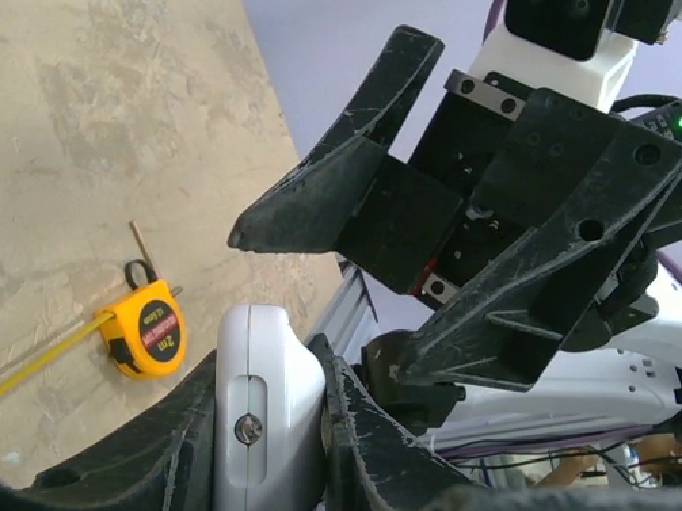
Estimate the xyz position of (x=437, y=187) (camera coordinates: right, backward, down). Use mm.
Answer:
(40, -246, -28)

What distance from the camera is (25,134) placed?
0.325 meters

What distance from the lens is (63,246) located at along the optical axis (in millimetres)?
330

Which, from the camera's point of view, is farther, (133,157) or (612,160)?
(133,157)

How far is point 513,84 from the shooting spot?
9.66 inches

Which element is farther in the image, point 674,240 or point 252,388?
point 674,240

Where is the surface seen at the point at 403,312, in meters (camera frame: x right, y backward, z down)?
(0.088, -0.838, 0.082)

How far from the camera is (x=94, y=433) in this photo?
0.316 m

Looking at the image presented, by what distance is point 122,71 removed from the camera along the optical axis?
1.403ft

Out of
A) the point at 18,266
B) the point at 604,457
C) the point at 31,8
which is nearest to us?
the point at 18,266

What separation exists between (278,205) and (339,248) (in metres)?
0.065

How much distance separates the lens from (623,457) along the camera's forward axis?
0.767 m

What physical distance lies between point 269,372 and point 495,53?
0.196 metres

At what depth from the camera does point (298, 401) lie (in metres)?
0.106

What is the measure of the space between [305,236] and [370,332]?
1.949 feet

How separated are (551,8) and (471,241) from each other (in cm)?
9.5

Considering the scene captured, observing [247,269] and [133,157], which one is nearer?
[133,157]

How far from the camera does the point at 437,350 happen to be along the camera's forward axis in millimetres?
169

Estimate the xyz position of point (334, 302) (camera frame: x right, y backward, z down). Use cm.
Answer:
(-0.9, -70.2, 5.7)

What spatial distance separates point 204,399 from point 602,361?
465 millimetres

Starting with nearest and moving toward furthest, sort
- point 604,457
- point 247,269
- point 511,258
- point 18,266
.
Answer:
point 511,258
point 18,266
point 247,269
point 604,457

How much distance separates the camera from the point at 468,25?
2.257 feet

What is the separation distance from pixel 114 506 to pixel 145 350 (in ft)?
1.020
